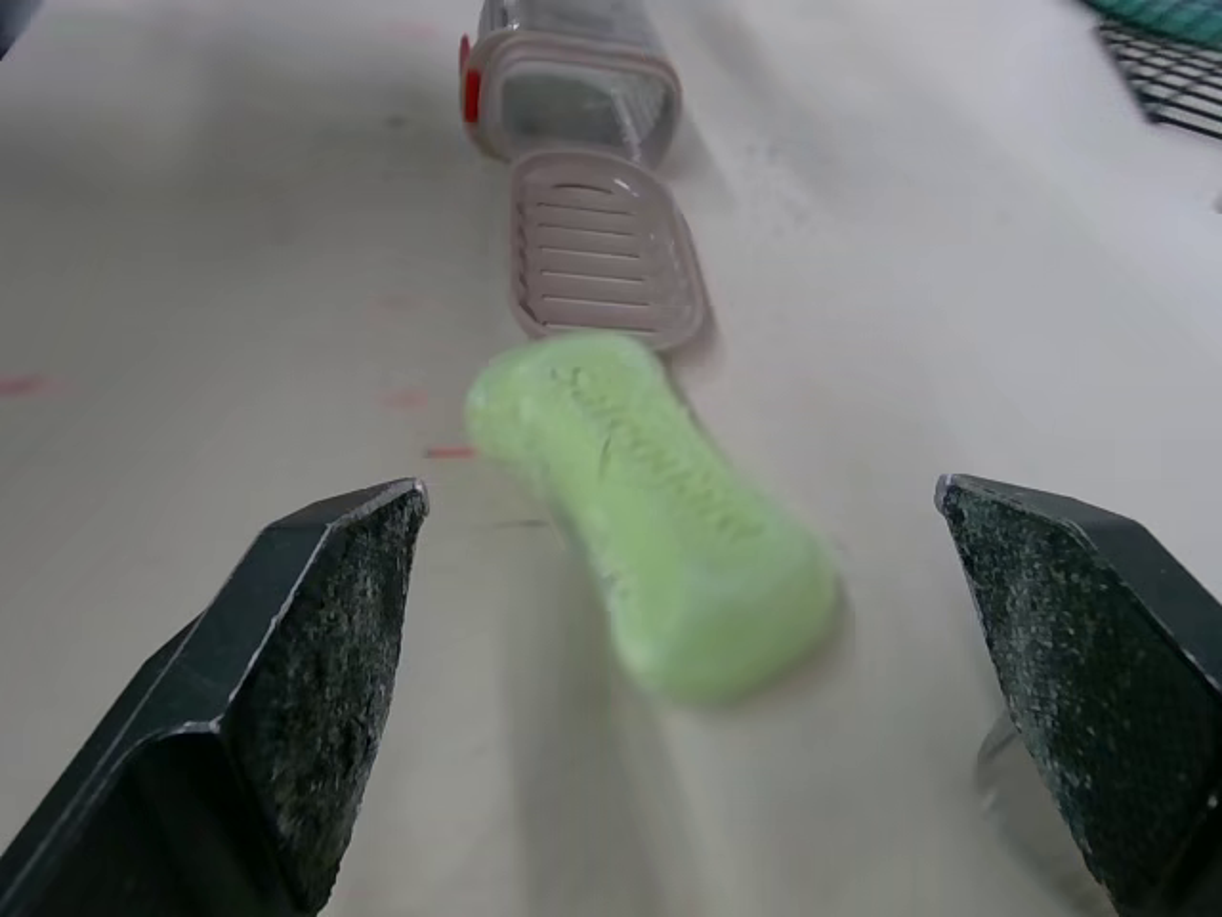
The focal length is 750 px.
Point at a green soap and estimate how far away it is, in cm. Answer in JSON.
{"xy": [715, 581], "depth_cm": 14.0}
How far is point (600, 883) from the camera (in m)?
0.122
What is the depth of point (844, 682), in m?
0.158
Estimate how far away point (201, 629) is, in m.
0.062
